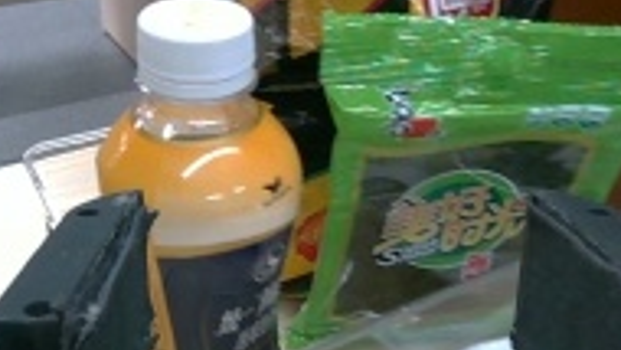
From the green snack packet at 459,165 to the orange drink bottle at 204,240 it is 3.8 inches.
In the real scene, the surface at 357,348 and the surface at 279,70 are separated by 4.6 inches, point to point.
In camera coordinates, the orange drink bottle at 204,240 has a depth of 7.7 inches.
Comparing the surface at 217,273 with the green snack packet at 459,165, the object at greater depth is the green snack packet at 459,165.
